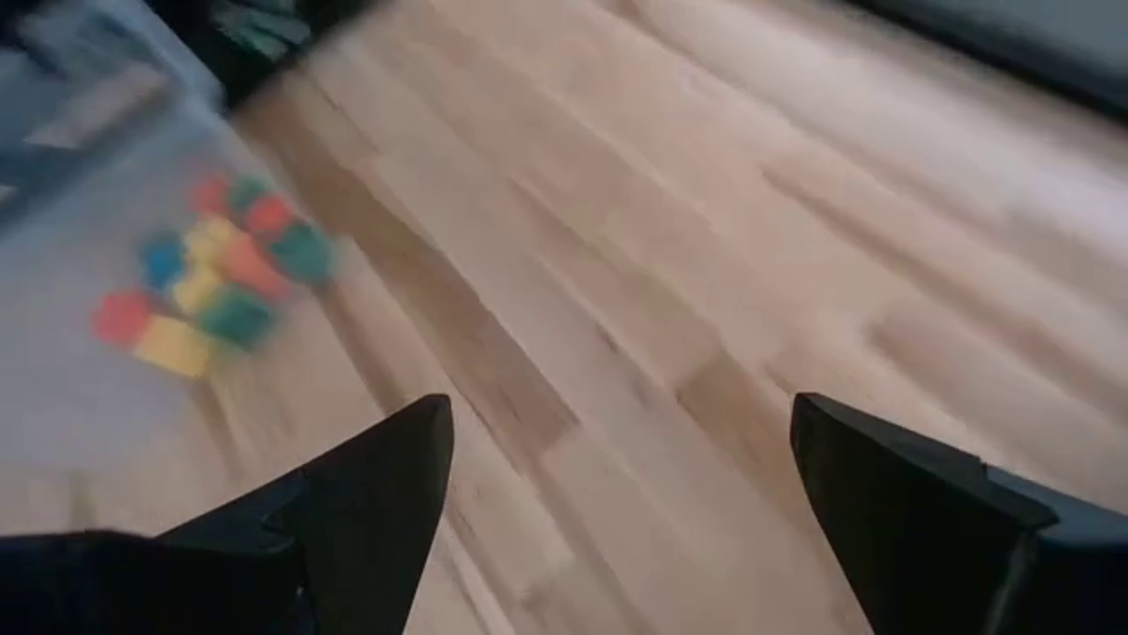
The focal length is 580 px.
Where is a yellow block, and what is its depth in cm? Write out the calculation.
Position in the image: (173, 346)
Edges: (166, 367), (188, 323)
Size in the image = sqrt((188 - 166)^2 + (367 - 323)^2) = 49 px
Real size: about 3.4 cm
Depth = focal length * real size / size in the image = 580 * 3.4 / 49 = 40.2 cm
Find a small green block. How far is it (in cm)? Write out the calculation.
Position in the image: (237, 318)
Edges: (221, 337), (256, 295)
Size in the image = sqrt((256 - 221)^2 + (337 - 295)^2) = 55 px
Real size: about 3.7 cm
Depth = focal length * real size / size in the image = 580 * 3.7 / 55 = 39.0 cm
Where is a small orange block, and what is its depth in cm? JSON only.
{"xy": [268, 279], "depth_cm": 41.5}
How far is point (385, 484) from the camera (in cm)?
7.7
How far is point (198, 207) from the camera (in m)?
0.474
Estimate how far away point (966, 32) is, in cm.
34.6
